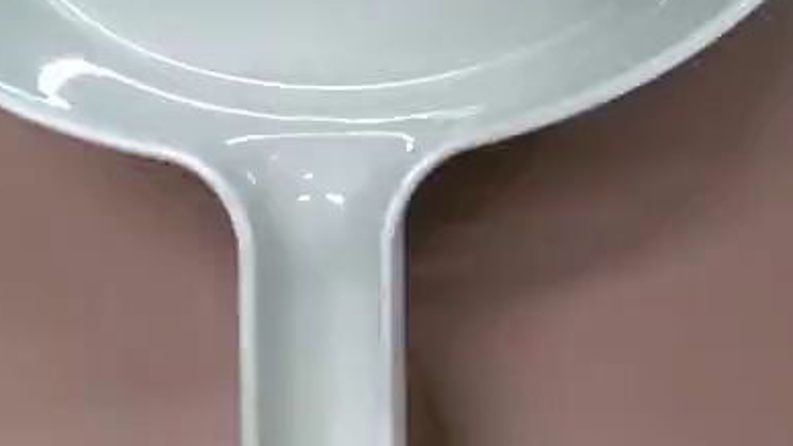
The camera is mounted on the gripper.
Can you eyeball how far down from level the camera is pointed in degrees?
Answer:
83°
